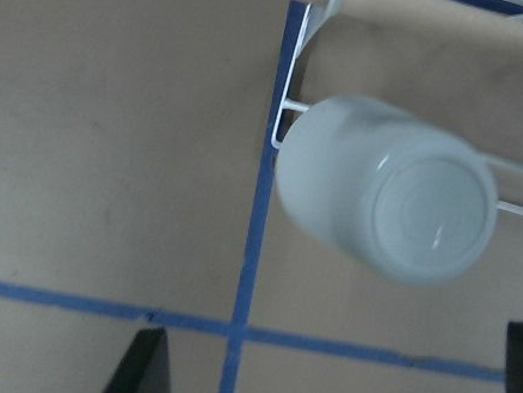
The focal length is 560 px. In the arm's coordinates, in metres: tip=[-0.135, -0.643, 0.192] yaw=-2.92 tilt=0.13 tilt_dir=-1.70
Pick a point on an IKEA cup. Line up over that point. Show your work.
IKEA cup: at (391, 190)
Going straight down, the gripper lands at: (299, 233)
Gap right in the picture ≈ 0.024 m
Gap up in the picture ≈ 0.040 m
Picture right, in the arm's axes = (cos(yaw), sin(yaw)) = (cos(-2.92), sin(-2.92)) = (-0.976, -0.220)
Picture up, in the arm's axes = (-sin(yaw), cos(yaw)) = (0.220, -0.976)
Move = gap right × picture right + gap up × picture up = 0.024 × (-0.976, -0.220) + 0.040 × (0.220, -0.976) = (-0.015, -0.044) m
Target = tip + move = (-0.135, -0.643) + (-0.015, -0.044) = (-0.150, -0.687) m
Length of the move = √((-0.015)² + (-0.044)²) = 0.046 m
Lined up to begin with (within 0.02 m)? 0.046 ≥ 0.02, so no
